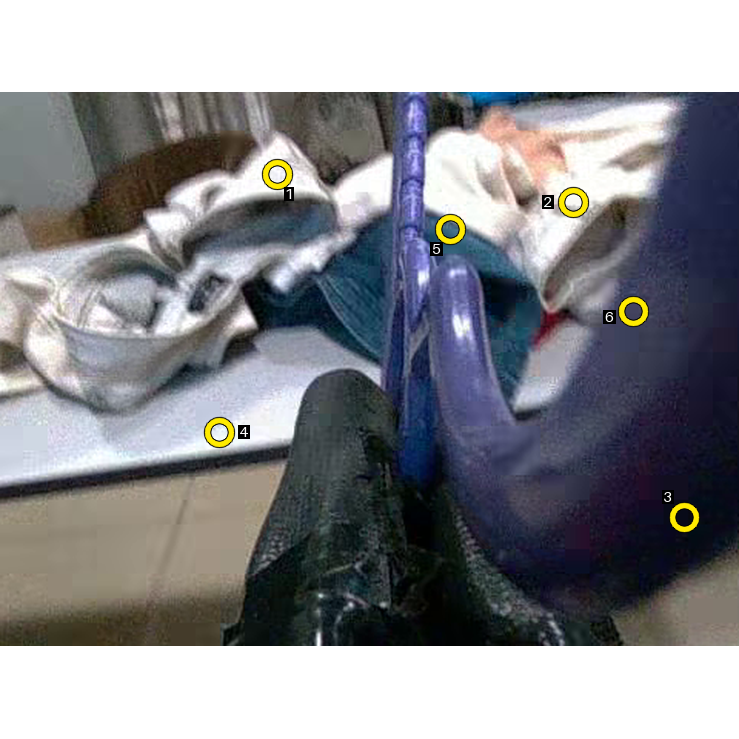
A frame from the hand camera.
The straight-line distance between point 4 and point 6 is 39 cm.
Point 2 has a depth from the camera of 44 cm.
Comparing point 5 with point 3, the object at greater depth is point 5.
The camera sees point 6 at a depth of 5 cm.
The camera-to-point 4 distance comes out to 42 cm.
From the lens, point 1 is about 48 cm away.
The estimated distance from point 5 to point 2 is 9 cm.
